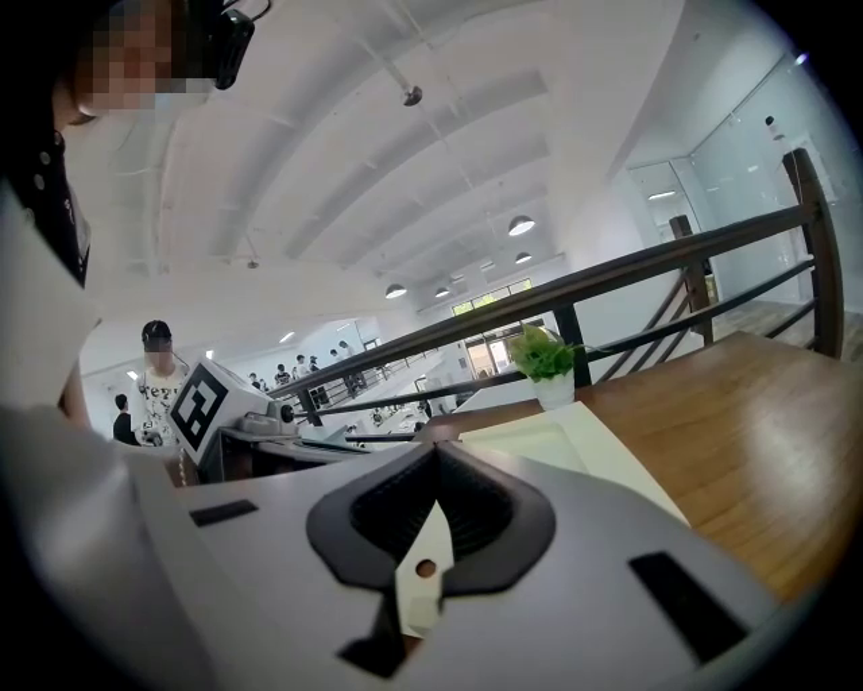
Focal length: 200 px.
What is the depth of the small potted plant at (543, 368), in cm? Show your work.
Actual size ~ 12.5 cm
Edge pixels: (515, 364), (573, 373)
Size in pixels = sqrt((573 - 515)**2 + (373 - 364)**2) = 59 px
Depth = focal length * actual size / size in pixels = 200 * 12.5 / 59 = 42.4 cm
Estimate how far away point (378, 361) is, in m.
0.776
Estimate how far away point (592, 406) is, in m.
0.370
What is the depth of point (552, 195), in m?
3.513
